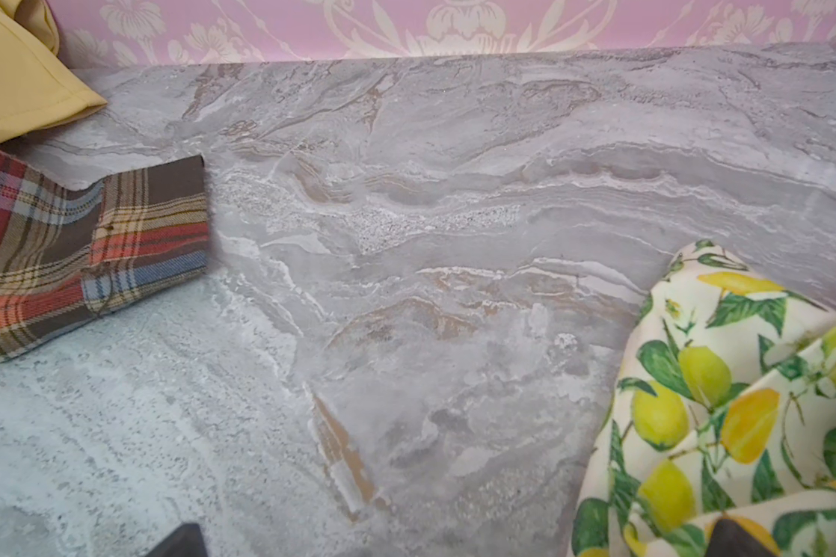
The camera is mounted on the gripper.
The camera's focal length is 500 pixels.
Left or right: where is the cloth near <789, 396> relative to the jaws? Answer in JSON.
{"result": "right"}
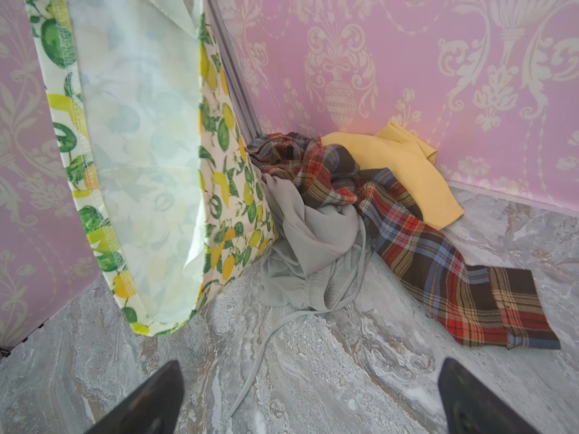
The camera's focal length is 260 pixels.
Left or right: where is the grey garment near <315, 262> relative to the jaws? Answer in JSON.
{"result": "right"}
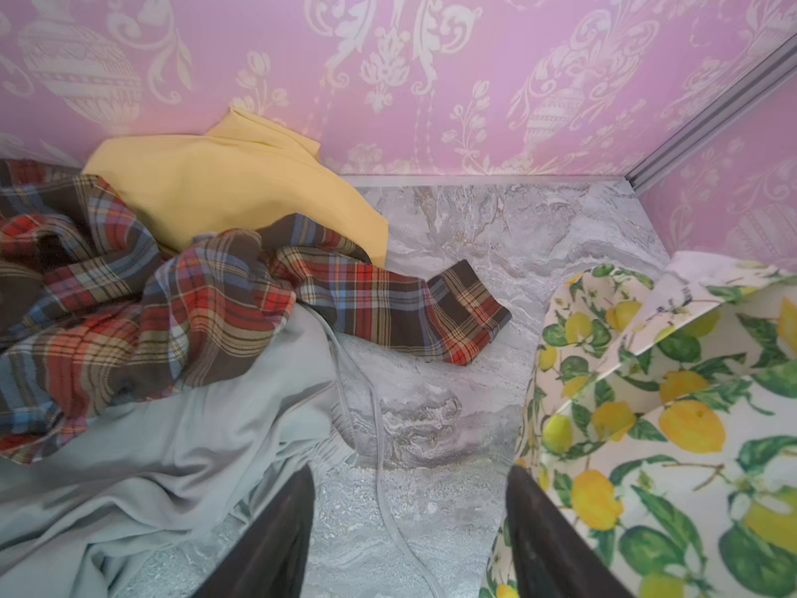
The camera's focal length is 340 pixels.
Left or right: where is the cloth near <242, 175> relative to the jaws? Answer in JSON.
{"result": "left"}
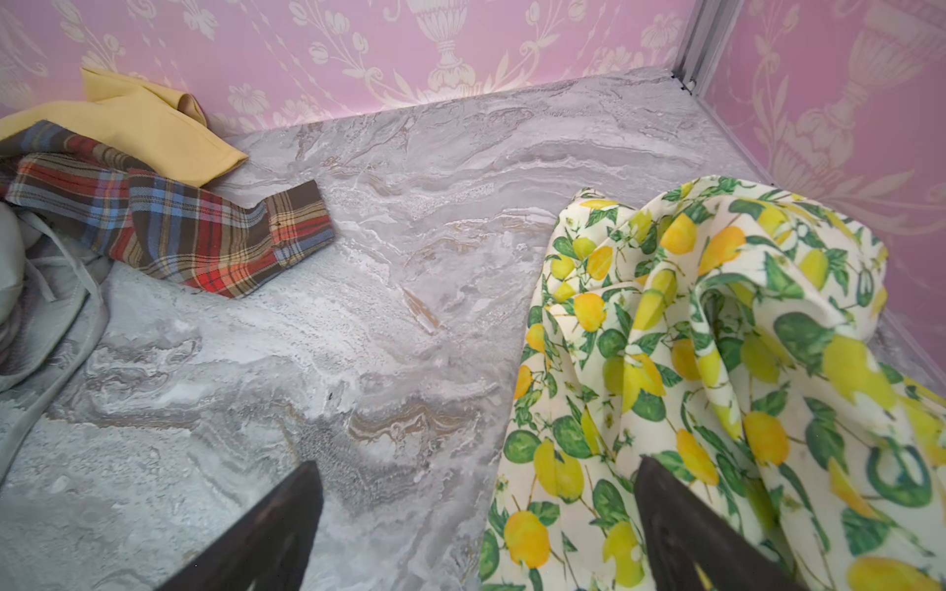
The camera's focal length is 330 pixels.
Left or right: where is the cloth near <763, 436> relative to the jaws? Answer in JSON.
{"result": "right"}
